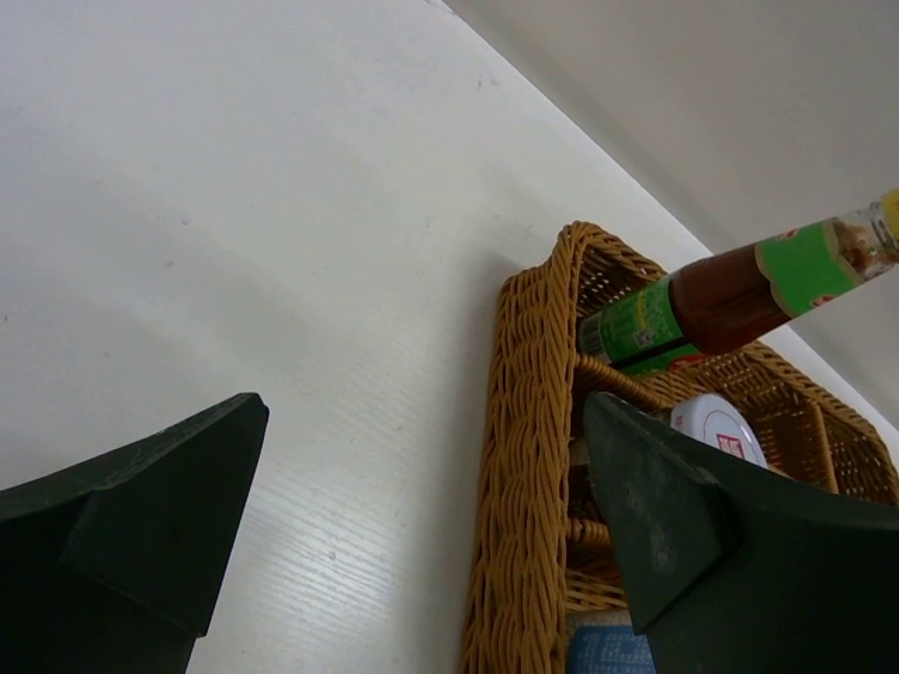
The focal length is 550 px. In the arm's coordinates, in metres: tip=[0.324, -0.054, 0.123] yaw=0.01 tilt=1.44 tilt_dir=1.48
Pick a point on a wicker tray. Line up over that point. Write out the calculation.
Wicker tray: pixel (544, 562)
Going straight down, the gripper lands at: (276, 494)
Error right in the picture ≈ 0.091 m
Error up in the picture ≈ -0.027 m
Picture right, in the arm's axes = (cos(yaw), sin(yaw)) = (cos(0.01), sin(0.01)) = (1.000, 0.010)
Picture up, in the arm's axes = (-sin(yaw), cos(yaw)) = (-0.010, 1.000)
Move = error right × picture right + error up × picture up = 0.091 × (1.000, 0.010) + (-0.027) × (-0.010, 1.000) = (0.091, -0.026) m
New position = tip + move = (0.324, -0.054) + (0.091, -0.026) = (0.415, -0.080) m
Length of the move = √(0.091² + (-0.026)²) = 0.095 m
Lined up already (within 0.02 m)? 0.095 ≥ 0.02, so no
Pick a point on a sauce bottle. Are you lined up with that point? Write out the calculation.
Sauce bottle: pixel (728, 298)
Going straight down, the gripper lands at: (276, 494)
Error right in the picture ≈ 0.170 m
Error up in the picture ≈ 0.094 m
Picture right, in the arm's axes = (cos(yaw), sin(yaw)) = (cos(0.01), sin(0.01)) = (1.000, 0.010)
Picture up, in the arm's axes = (-sin(yaw), cos(yaw)) = (-0.010, 1.000)
Move = error right × picture right + error up × picture up = 0.170 × (1.000, 0.010) + 0.094 × (-0.010, 1.000) = (0.169, 0.096) m
New position = tip + move = (0.324, -0.054) + (0.169, 0.096) = (0.493, 0.042) m
Length of the move = √(0.169² + 0.096²) = 0.194 m
Lined up (within 0.02 m)? 0.194 ≥ 0.02, so no
